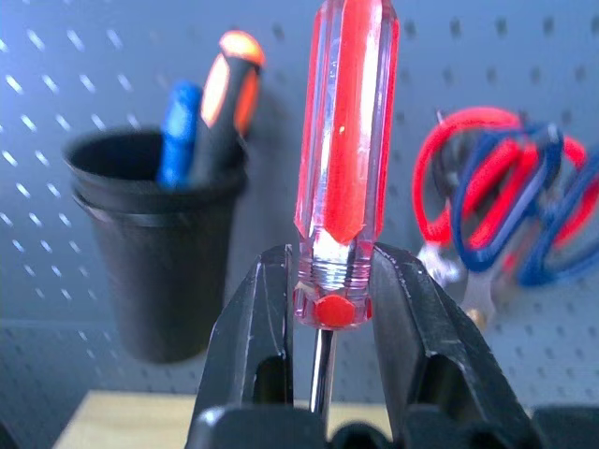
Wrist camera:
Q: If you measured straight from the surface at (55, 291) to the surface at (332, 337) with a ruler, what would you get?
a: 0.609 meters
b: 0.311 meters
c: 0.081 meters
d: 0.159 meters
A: b: 0.311 meters
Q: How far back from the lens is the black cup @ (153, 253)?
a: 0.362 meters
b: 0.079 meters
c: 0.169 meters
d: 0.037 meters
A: c: 0.169 meters
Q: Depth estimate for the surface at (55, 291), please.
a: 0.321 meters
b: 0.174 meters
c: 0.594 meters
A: a: 0.321 meters
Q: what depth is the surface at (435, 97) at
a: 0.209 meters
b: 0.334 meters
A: a: 0.209 meters
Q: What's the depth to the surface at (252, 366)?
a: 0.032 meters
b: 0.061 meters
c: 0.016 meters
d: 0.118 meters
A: b: 0.061 meters
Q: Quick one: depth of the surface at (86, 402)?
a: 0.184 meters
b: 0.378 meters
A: b: 0.378 meters
